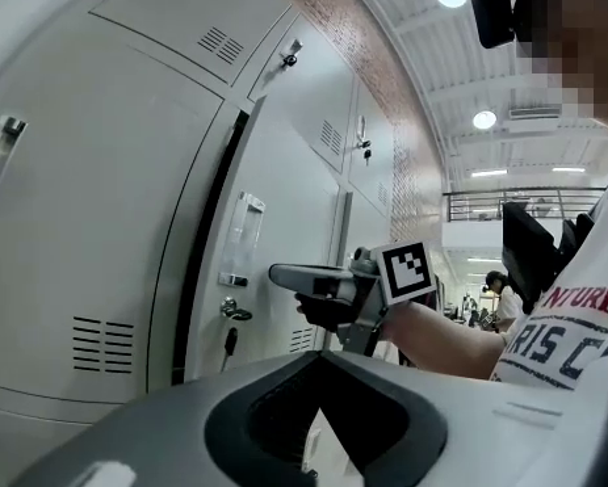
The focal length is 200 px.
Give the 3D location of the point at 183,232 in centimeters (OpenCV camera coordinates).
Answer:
(-14.5, -1.4, 21.9)

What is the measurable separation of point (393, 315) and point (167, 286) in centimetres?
26.8

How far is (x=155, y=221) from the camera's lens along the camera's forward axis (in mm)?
197

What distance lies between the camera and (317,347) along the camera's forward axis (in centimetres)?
37.4

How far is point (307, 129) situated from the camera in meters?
0.382

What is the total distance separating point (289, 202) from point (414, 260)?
0.710ft

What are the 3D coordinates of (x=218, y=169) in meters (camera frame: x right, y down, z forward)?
(-0.116, -0.101, 0.253)

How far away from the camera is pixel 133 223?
179mm

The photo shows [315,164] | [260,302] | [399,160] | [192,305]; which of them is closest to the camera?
[192,305]

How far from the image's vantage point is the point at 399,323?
0.212 metres

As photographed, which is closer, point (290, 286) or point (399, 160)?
point (290, 286)

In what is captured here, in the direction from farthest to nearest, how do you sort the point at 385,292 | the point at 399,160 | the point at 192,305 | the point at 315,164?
the point at 399,160
the point at 315,164
the point at 192,305
the point at 385,292

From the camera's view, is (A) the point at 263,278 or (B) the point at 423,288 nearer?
(B) the point at 423,288

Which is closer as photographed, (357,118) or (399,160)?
(357,118)

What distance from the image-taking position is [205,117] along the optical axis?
0.775ft

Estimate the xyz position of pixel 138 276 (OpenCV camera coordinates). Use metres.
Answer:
(-0.181, 0.032, 0.180)

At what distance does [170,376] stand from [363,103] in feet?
2.695

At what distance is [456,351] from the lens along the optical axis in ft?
0.625

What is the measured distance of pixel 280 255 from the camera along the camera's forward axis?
0.314 metres

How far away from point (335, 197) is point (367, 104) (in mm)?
439

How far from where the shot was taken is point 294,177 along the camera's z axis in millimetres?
343

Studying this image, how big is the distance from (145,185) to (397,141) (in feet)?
8.196
